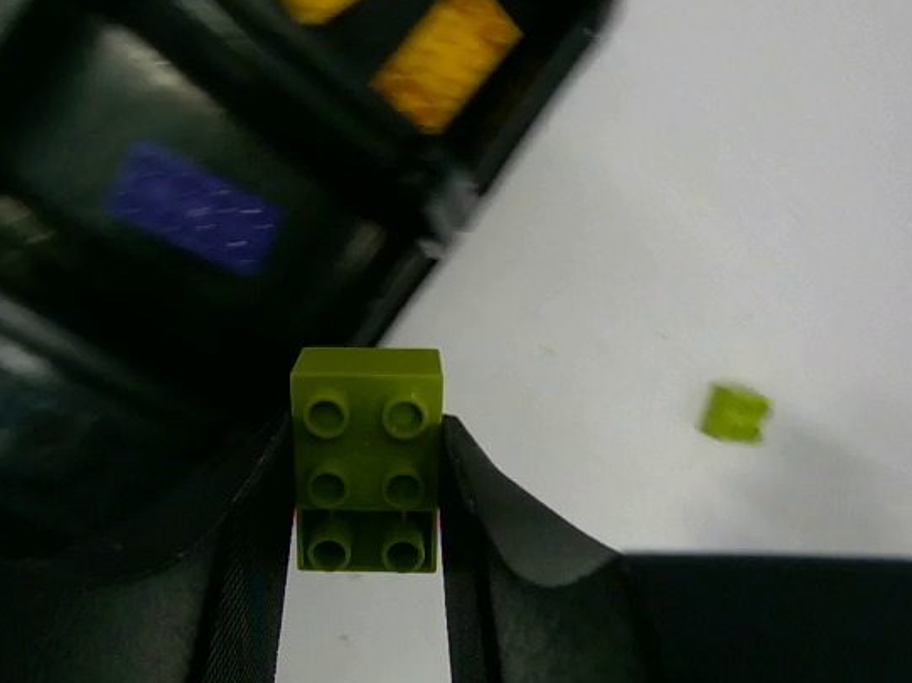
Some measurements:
Towing the blue-purple lego near <167, 196> and the small lime-green lego near <366, 403> away from the lens together, is the blue-purple lego near <167, 196> the trailing one? no
Sharing only one half of the picture, right or left, which half would mostly show the blue-purple lego near <167, 196>? left
Which half of the photo should I crop off to keep the blue-purple lego near <167, 196>, right or left? right
Rotating the picture 90 degrees counterclockwise, which would sit farther right, the blue-purple lego near <167, 196> or the small lime-green lego near <366, 403>? the small lime-green lego
Printing this photo line by line beginning at the top, would the blue-purple lego near <167, 196> start printing earlier than the small lime-green lego near <366, 403>? yes
